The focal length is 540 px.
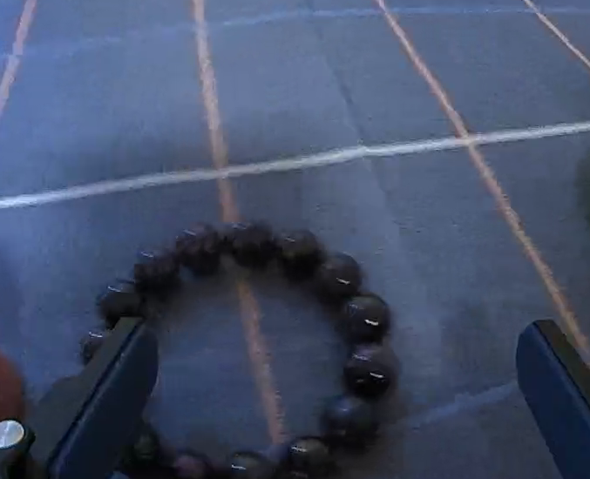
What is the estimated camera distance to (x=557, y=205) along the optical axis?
17.1 cm

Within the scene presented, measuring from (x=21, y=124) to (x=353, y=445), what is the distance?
0.543ft

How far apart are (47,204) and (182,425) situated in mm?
87

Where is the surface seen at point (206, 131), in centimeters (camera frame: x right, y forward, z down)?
(-3.2, 18.7, -3.8)

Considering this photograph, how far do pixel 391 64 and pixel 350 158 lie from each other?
0.061 metres

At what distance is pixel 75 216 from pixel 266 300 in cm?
6.8

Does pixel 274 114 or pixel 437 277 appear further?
pixel 274 114

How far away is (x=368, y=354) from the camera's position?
0.130 metres

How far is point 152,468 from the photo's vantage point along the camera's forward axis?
114 mm

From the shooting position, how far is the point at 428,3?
0.248 m

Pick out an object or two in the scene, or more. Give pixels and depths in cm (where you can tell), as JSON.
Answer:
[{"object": "dark bead bracelet", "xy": [261, 357]}, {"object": "blue checked tablecloth", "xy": [330, 70], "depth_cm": 21.1}]

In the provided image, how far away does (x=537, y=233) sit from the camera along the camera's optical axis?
16.4 cm

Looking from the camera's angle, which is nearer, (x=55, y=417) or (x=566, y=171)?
(x=55, y=417)

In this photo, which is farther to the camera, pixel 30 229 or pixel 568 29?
pixel 568 29

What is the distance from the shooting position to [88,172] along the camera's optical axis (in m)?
0.174

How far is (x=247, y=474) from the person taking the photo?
0.113 metres

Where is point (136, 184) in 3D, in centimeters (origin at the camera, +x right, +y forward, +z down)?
(-5.3, 17.2, -1.7)

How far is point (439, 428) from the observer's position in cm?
12.6
